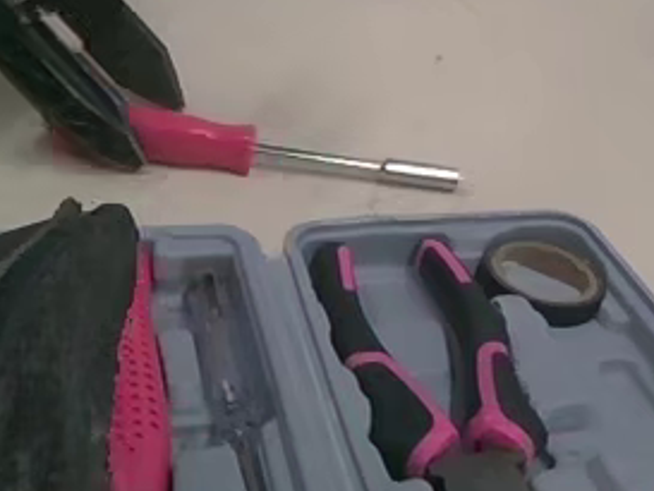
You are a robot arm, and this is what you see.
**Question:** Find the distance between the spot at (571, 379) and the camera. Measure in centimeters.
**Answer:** 30cm

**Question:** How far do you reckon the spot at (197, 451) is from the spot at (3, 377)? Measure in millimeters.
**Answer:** 183mm

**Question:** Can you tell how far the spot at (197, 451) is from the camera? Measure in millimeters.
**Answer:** 248mm

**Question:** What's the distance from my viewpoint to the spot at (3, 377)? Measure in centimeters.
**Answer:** 7cm

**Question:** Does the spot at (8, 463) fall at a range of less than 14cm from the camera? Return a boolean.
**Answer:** true

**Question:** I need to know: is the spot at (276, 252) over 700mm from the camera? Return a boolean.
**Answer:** false

